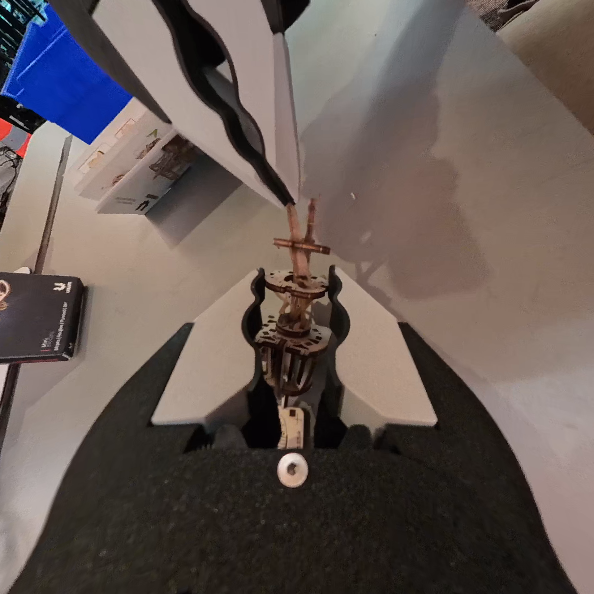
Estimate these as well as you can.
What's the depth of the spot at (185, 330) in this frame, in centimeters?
9 centimeters
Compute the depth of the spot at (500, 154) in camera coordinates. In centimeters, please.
17 centimeters
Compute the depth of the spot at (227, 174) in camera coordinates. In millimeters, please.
267 millimeters
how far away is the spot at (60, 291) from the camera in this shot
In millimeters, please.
278 millimeters
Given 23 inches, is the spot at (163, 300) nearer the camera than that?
yes
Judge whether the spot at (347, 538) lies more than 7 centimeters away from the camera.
no
